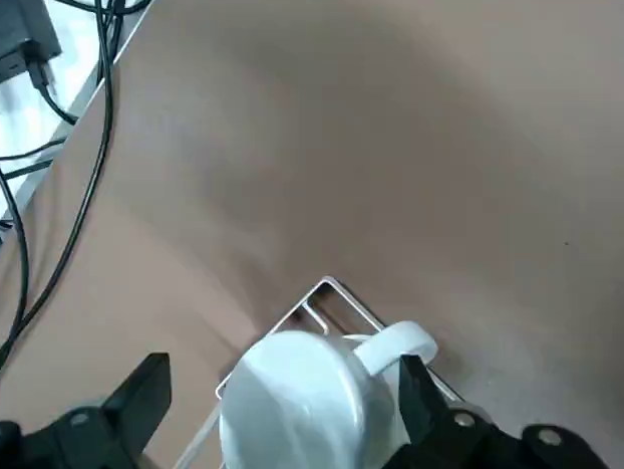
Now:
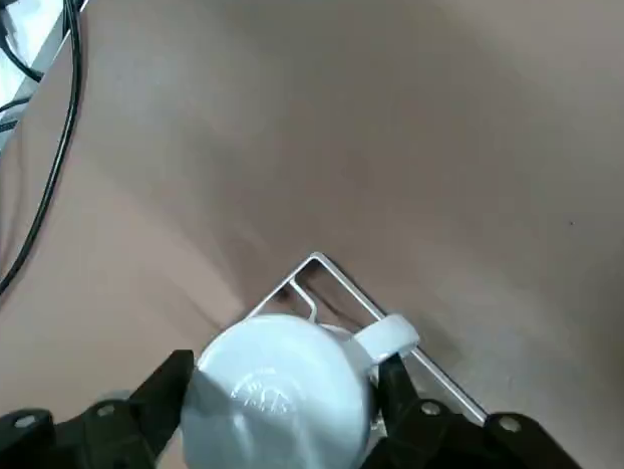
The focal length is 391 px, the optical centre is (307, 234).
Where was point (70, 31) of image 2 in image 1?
[104, 80]
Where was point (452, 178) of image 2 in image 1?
[453, 205]
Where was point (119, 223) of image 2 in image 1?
[143, 252]
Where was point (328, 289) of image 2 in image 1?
[339, 312]
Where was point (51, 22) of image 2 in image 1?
[87, 73]
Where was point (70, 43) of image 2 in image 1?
[104, 90]
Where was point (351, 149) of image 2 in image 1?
[358, 180]
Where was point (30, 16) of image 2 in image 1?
[69, 68]
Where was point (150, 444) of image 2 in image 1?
on the gripper
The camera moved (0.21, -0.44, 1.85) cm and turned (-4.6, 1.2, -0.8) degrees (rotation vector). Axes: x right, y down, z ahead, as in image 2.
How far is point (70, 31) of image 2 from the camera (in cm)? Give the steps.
In image 1: (104, 80)
Lens distortion: small
Corrected for the turn = (104, 80) rotated by (4.6, -1.2, 0.8) degrees = (88, 37)
Shift in x = 88 - 70 = 18 px
Pixels from centre = 88 - 307 = -219 px
Depth = (focal length * move right - pixels from centre * move ahead) / shift = (391 * 0.21 - (-219) * 1.85) / 18 = (82.11 - (-405.15)) / 18 = 487.26 / 18 = 27.1 cm
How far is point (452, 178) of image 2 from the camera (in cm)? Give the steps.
In image 1: (453, 205)
Lens distortion: small
Corrected for the turn = (453, 205) rotated by (4.6, -1.2, 0.8) degrees = (446, 176)
Shift in x = 446 - 452 = -6 px, too small to triangulate
Depth ~ 25.4 cm
